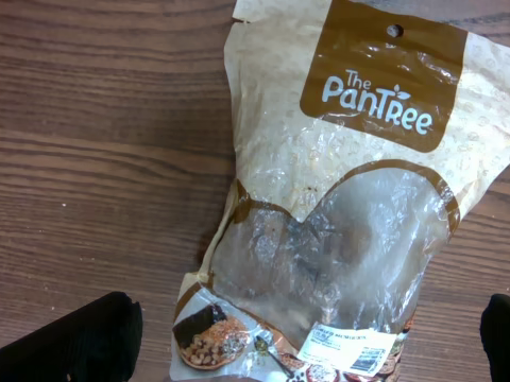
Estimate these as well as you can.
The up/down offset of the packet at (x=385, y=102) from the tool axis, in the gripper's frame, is 4 cm up.
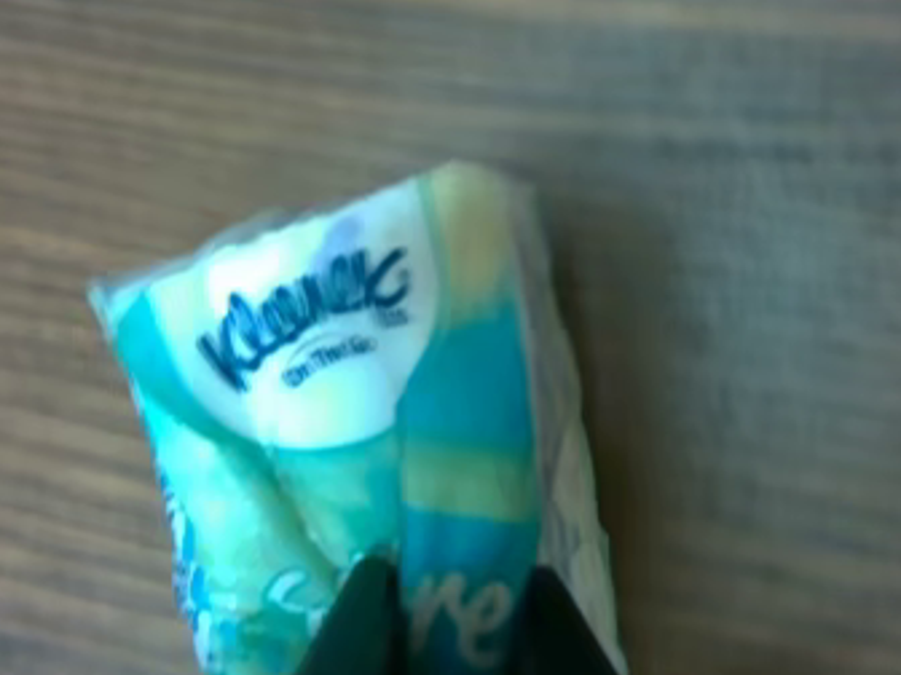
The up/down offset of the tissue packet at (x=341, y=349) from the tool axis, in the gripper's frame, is 3 cm up.
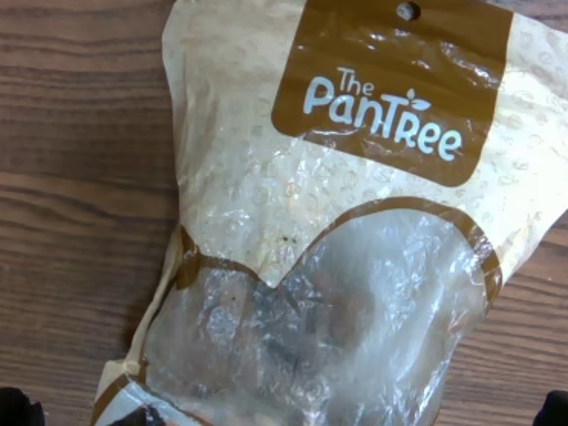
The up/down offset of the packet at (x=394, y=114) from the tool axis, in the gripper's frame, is 4 cm up.
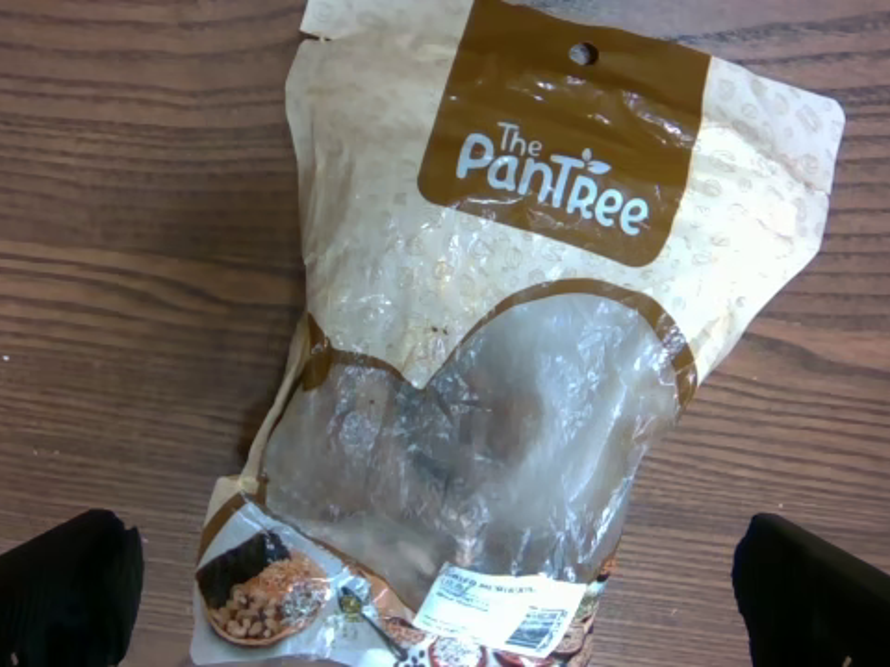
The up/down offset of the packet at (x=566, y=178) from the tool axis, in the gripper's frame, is 4 cm up.
